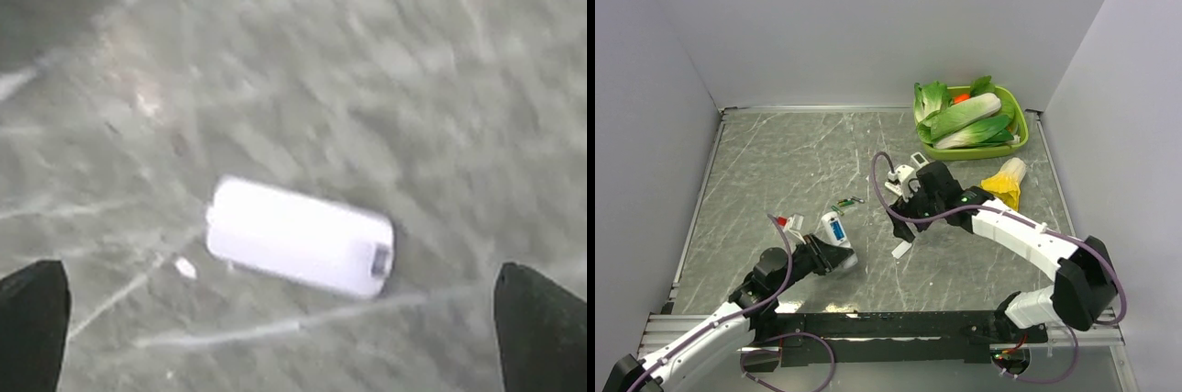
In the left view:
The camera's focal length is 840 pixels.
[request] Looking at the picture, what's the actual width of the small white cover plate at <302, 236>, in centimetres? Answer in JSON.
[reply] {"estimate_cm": 2.9}
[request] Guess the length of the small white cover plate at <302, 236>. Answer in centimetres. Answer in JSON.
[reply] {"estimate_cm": 6.3}
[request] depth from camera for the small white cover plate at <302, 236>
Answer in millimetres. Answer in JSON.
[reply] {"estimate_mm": 271}
